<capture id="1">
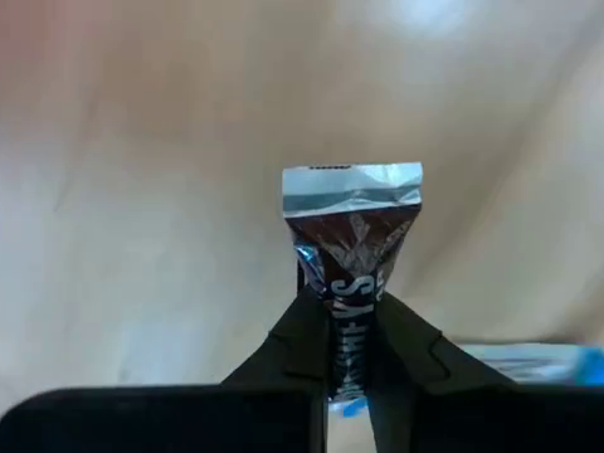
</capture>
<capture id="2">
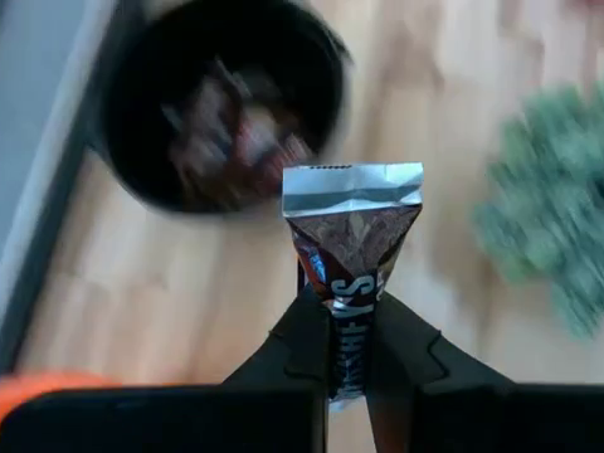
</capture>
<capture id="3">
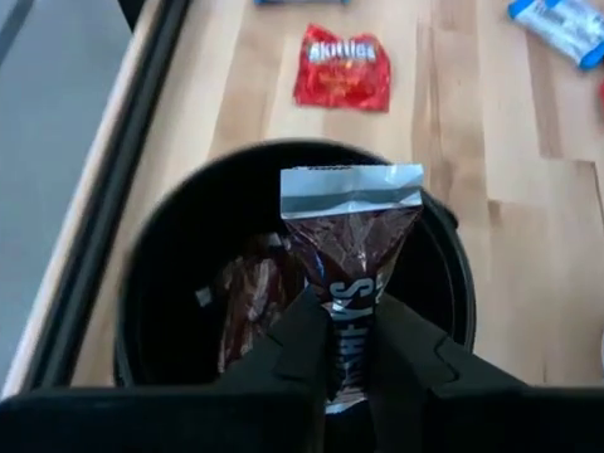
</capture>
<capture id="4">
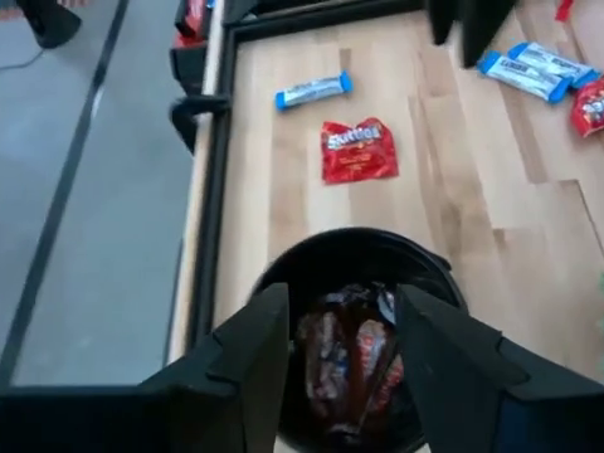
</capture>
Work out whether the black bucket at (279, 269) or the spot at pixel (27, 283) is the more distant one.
the spot at pixel (27, 283)
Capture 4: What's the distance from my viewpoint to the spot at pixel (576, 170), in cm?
38.8 centimetres
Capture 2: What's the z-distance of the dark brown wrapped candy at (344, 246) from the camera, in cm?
7.9 centimetres
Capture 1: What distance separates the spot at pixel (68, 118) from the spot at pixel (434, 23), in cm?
9.8 centimetres
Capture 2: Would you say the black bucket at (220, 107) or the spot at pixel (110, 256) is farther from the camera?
the spot at pixel (110, 256)
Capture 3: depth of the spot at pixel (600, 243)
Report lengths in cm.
29.2 centimetres
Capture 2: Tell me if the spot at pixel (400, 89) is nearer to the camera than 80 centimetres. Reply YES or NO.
YES
